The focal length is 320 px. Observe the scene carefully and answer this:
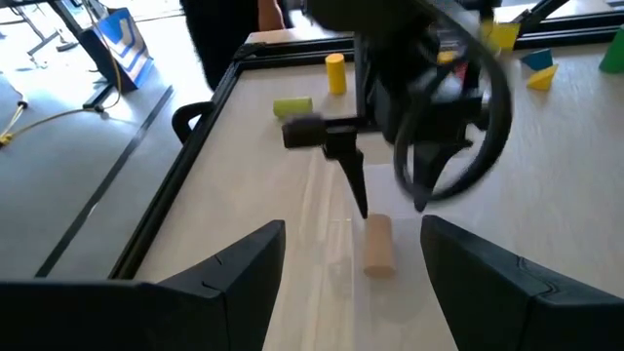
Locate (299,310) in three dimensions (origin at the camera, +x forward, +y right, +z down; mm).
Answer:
(319, -15, 134)

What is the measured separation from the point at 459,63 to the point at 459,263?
146mm

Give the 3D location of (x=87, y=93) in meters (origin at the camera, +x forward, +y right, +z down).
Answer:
(2.676, -1.950, -0.734)

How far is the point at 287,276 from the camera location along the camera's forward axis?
34.5cm

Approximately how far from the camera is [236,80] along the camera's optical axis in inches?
24.86

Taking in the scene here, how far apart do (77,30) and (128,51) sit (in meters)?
0.354

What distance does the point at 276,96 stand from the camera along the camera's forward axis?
0.576m

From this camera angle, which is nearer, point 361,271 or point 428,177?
point 428,177

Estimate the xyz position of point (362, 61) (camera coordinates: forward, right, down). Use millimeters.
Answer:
(244, 37, -90)

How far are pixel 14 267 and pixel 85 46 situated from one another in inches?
65.42

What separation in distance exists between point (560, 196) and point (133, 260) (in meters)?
0.504

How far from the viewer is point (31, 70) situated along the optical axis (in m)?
3.172

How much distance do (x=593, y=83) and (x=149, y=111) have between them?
2.522 meters

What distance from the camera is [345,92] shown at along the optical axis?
55.0 cm

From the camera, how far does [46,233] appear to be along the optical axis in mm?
1677

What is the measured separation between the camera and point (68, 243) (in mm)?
1613

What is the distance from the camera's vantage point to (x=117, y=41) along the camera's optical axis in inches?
96.47

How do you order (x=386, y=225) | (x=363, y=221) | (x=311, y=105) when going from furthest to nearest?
(x=311, y=105), (x=363, y=221), (x=386, y=225)

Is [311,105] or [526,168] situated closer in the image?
[526,168]

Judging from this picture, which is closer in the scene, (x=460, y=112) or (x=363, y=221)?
(x=460, y=112)

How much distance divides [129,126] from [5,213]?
2.822 feet

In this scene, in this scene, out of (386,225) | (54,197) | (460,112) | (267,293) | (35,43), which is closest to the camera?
(267,293)

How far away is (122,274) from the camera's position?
365 millimetres
